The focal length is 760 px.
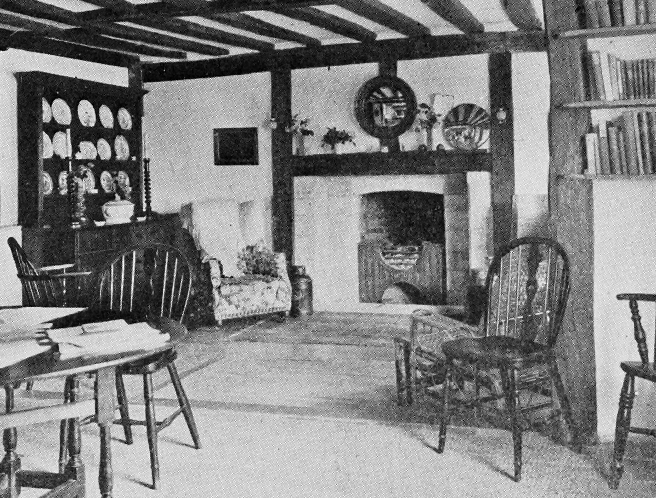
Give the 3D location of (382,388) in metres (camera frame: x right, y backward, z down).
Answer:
(0.33, -4.56, 0.83)

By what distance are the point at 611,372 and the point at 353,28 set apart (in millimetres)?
4307

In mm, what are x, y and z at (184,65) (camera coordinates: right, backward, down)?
(-1530, -8066, -1949)

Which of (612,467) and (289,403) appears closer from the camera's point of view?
(612,467)

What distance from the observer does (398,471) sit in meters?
3.20

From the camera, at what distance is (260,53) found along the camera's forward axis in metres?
7.73

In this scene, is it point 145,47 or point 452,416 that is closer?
point 452,416

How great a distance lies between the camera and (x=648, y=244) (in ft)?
11.1

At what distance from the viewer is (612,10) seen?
3332 millimetres

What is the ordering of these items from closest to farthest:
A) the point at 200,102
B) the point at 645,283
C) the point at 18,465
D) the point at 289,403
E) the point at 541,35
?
the point at 18,465 → the point at 645,283 → the point at 289,403 → the point at 541,35 → the point at 200,102

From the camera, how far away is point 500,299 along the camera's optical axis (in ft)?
12.5

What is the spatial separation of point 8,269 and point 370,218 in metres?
3.42

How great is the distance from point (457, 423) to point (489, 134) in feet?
12.6

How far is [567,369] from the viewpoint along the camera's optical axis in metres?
3.49

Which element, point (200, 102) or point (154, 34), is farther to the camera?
point (200, 102)

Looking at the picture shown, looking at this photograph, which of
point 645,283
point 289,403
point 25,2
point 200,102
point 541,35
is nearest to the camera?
point 645,283

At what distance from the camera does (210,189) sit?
8132mm

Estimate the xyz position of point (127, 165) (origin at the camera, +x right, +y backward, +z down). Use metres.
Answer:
(-2.03, -7.71, -0.84)

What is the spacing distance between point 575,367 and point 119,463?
2.09 meters

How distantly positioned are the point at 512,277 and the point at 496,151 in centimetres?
329

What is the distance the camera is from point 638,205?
11.2ft

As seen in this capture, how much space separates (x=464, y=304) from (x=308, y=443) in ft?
12.8

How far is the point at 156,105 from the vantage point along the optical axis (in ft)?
27.2
